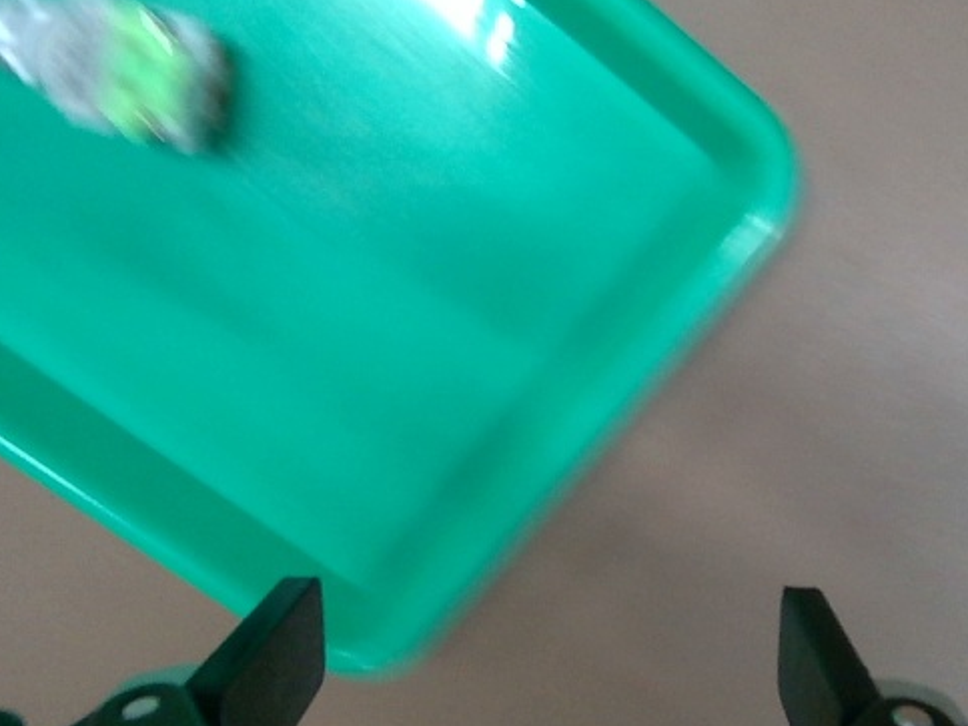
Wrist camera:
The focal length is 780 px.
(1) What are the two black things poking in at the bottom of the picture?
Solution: They are the fingers of the gripper.
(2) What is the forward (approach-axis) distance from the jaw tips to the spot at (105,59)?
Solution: 77 millimeters
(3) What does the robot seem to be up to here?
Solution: It seems to be moving its open gripper over a tray that has a small item on it, perhaps to pick the item up.
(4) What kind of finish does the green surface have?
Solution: Smooth and glossy, with bright reflections
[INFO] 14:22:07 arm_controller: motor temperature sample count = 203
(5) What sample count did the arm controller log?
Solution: 203 samples
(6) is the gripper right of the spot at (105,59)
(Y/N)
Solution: Y
